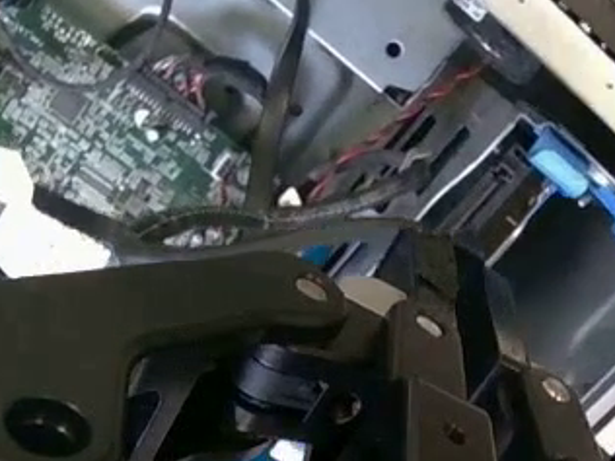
Distance of the surface at (545, 279) from the lens in cm? No need to be exact. Answer in JSON.

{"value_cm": 28}

Could you estimate how far the surface at (586, 168) is from the camera in cm? No need to be exact. Answer in JSON.

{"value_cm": 19}

closer one? the surface at (30, 364) / the surface at (466, 304)
Answer in JSON.

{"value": "surface at (30, 364)"}

